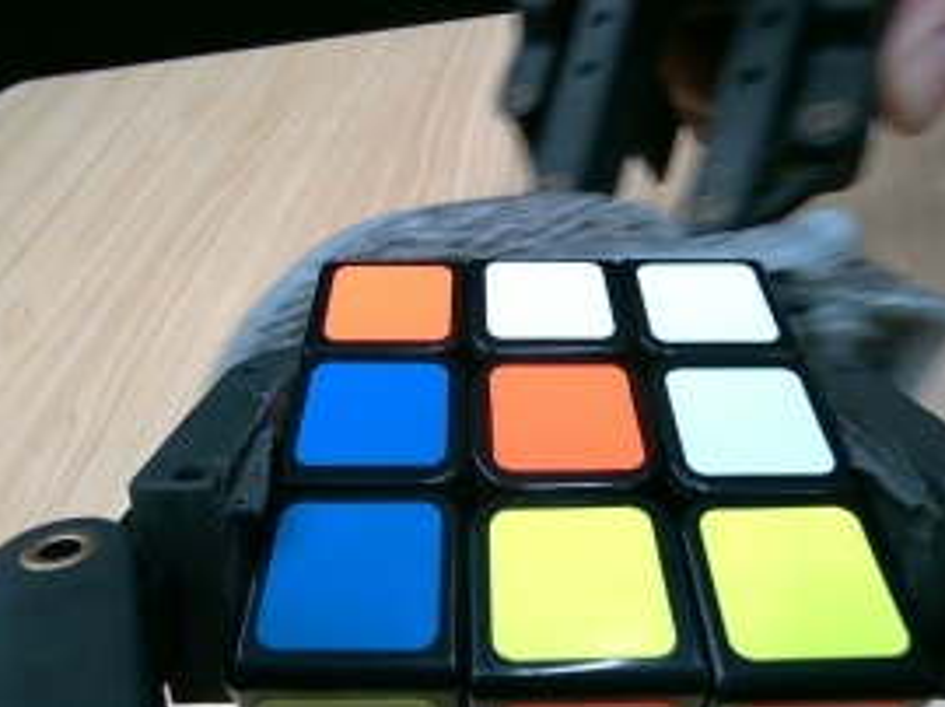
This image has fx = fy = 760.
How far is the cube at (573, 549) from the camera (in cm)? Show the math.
Actual size ~ 6.3 cm
Endpoints: (236, 549), (887, 549)
Size in pixels = 887 - 236 = 651 px
Depth = focal length * actual size / size in pixels = 760 * 6.3 / 651 = 7.4 cm
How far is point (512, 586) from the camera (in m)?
0.070
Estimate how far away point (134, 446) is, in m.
0.288
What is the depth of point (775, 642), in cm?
6.7
